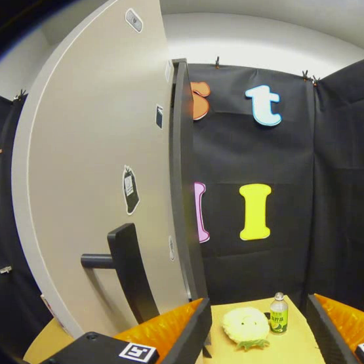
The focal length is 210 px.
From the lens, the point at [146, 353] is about 6 centimetres away.
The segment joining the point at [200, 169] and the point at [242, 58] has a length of 78 centimetres.
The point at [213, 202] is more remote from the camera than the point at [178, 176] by 58 centimetres.
